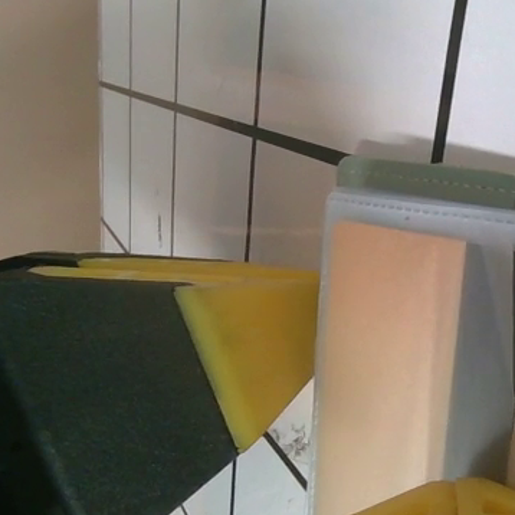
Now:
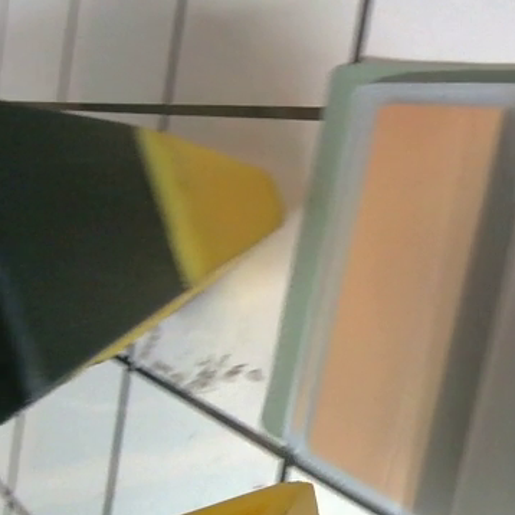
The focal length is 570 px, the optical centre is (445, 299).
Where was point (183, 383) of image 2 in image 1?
[284, 450]
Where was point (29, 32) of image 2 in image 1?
[148, 32]
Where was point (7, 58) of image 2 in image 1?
[135, 58]
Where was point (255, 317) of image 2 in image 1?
hidden
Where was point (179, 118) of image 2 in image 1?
[266, 154]
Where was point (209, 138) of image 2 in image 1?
[294, 186]
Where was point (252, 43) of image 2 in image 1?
[331, 74]
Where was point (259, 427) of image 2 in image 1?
out of view
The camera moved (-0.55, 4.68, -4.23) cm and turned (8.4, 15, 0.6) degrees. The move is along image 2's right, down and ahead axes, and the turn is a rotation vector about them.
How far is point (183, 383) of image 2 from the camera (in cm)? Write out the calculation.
Same point in image 1: (284, 450)
Lens distortion: small
Corrected for the turn = (284, 450) rotated by (-8.4, -15, -0.6) degrees = (92, 573)
Parallax in y = 573 - 383 = 190 px
Pixels from centre = 573 - 299 = 274 px
Depth = (focal length * move down - pixels from centre * move ahead) / parallax = (570 * 4.68 - 274 * (-4.23)) / 190 = (2667.6 - (-1159.02)) / 190 = 3826.62 / 190 = 20.1 cm
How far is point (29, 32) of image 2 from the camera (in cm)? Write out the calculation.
Same point in image 1: (148, 32)
Lens distortion: too large to triangulate
Depth ≈ 30.1 cm
